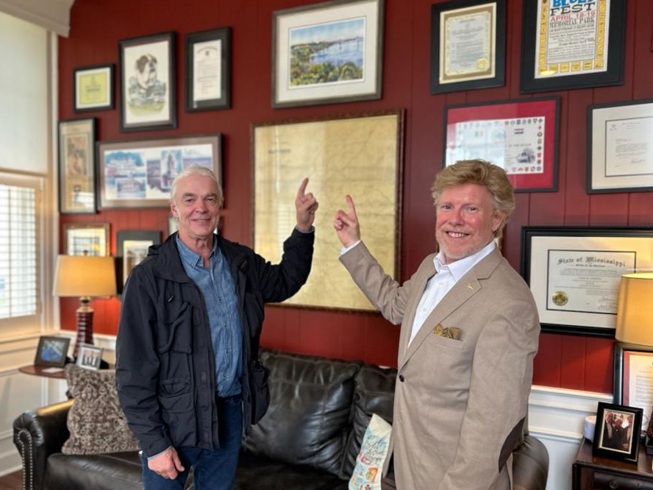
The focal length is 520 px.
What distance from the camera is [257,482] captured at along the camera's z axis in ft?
7.97

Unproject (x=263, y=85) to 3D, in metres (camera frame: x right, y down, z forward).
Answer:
(-0.40, -1.00, 3.29)

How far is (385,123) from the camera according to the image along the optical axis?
9.51 ft

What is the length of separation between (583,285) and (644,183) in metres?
0.53

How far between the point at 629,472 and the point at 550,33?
1970 mm

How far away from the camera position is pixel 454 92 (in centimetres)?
275

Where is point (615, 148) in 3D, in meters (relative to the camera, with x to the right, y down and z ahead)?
(1.33, -0.44, 2.40)

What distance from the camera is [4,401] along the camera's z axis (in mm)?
3758

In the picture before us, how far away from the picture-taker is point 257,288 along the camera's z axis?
2063 millimetres

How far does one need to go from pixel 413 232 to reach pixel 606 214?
0.94 metres

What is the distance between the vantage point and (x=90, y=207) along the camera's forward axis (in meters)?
3.97

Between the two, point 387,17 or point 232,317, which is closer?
point 232,317

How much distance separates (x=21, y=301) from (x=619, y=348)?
3.94 metres

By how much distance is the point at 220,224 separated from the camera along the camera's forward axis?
11.4 ft

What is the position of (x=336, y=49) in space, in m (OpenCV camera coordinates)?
(0.06, -1.13, 3.01)

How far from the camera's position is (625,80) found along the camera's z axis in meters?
2.39

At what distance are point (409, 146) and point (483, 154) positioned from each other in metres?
0.41

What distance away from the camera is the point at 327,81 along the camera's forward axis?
10.0 feet

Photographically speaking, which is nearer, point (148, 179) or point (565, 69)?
point (565, 69)

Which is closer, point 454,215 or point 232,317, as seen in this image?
point 454,215

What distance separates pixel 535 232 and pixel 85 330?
303cm

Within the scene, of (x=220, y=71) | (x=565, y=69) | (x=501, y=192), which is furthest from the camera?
(x=220, y=71)

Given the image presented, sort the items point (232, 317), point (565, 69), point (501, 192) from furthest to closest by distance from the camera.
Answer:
point (565, 69), point (232, 317), point (501, 192)
